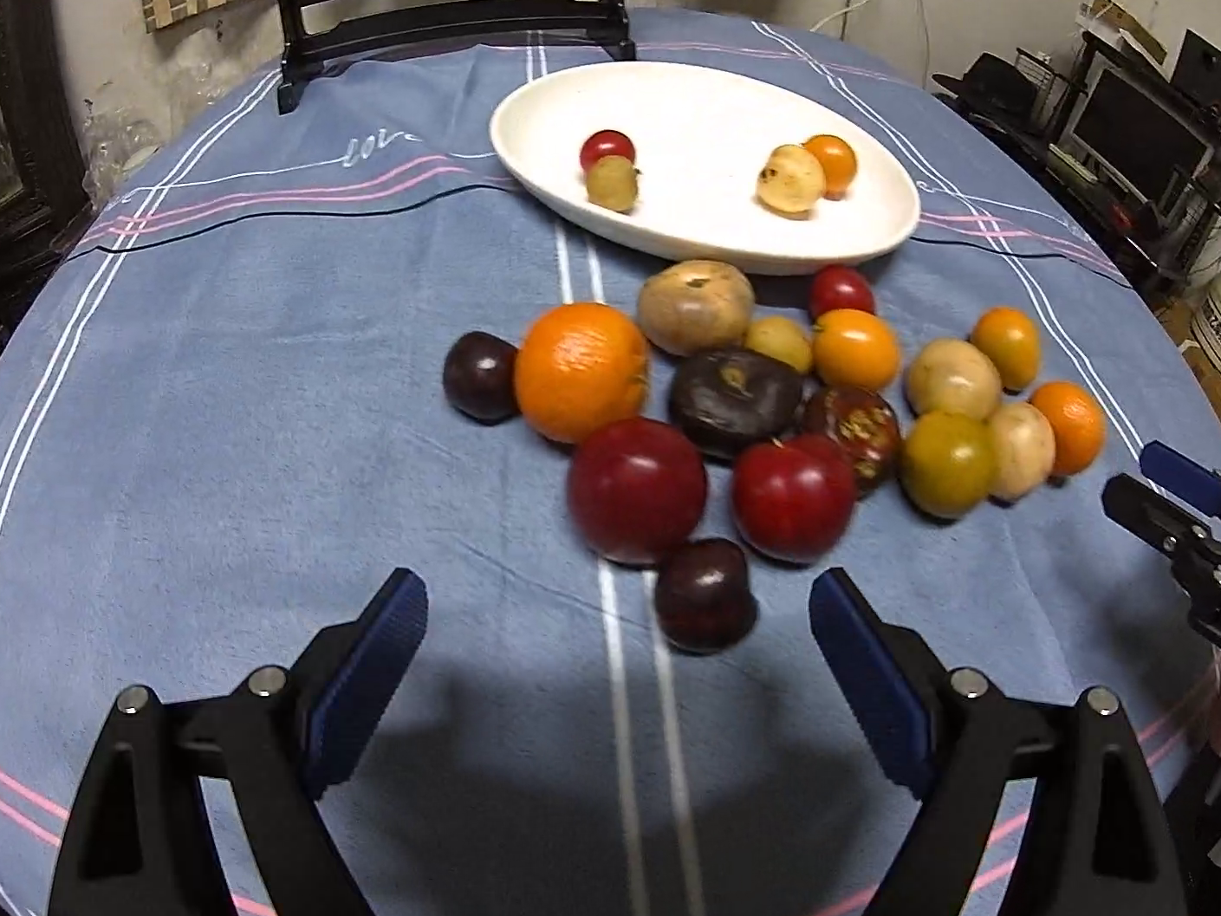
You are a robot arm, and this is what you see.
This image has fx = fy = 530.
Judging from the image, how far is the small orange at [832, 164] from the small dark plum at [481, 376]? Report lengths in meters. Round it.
Best guess: 0.24 m.
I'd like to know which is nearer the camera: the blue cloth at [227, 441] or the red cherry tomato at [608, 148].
The blue cloth is closer to the camera.
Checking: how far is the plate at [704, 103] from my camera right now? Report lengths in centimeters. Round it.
Maybe 34 cm.
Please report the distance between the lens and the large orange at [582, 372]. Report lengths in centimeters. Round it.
It's roughly 15 cm from the lens.
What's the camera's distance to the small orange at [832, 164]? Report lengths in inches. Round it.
About 11 in from the camera.
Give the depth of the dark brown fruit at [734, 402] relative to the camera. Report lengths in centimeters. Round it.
Approximately 17 cm.
